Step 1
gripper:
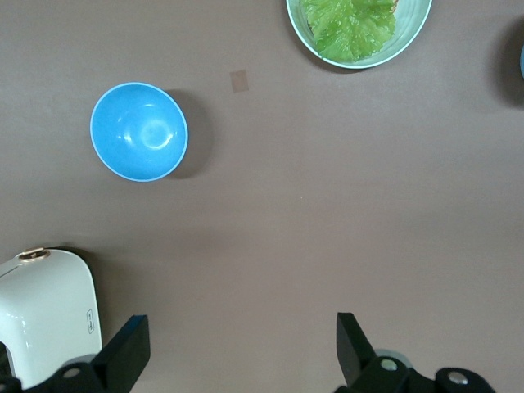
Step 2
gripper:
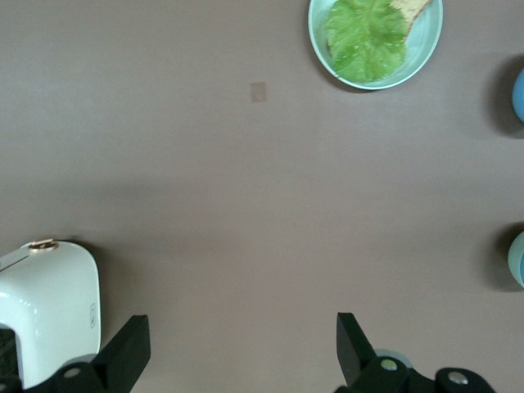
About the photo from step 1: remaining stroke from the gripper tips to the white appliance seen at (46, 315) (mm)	246
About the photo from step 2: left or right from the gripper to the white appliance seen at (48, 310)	left
